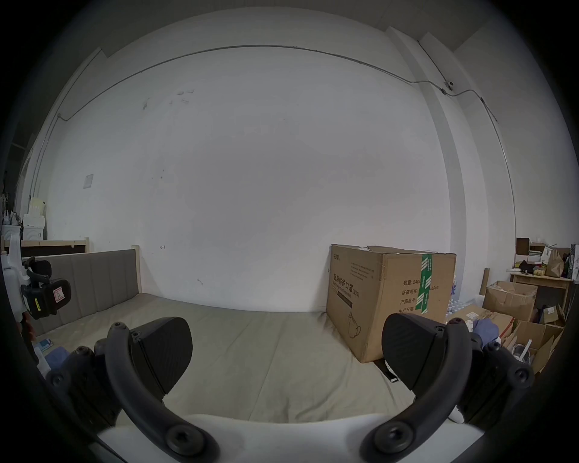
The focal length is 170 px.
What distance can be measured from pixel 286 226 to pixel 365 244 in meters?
0.605

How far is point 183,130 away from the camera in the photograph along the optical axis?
1.098m

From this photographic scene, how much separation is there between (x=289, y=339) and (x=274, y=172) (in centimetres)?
105.6

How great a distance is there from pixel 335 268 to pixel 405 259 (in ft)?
1.780

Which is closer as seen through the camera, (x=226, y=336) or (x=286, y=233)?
(x=226, y=336)

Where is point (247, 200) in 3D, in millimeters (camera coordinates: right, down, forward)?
(-290, -218, 1141)

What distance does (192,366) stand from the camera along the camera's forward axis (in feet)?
1.514

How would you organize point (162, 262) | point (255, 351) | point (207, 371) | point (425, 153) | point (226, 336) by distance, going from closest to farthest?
point (207, 371)
point (255, 351)
point (226, 336)
point (162, 262)
point (425, 153)

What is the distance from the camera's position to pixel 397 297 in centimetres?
57.3

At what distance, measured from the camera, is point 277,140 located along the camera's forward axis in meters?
1.167

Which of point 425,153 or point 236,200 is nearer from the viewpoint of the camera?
point 236,200

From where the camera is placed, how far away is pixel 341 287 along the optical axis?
3.057 ft

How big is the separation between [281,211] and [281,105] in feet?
2.972

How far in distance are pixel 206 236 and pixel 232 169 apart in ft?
1.675

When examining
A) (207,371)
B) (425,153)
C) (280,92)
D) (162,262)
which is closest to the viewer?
(207,371)

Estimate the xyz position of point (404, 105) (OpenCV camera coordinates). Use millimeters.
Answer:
(1279, -1408, 1274)

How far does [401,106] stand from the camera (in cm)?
126.9

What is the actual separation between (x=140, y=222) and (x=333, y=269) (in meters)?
1.554

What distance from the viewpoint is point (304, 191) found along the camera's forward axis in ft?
3.859

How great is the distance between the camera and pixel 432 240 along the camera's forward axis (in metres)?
1.284

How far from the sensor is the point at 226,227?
1124 millimetres

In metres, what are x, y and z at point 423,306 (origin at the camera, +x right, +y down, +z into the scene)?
(0.618, 0.344, 0.584)

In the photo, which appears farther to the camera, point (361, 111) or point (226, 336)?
point (361, 111)
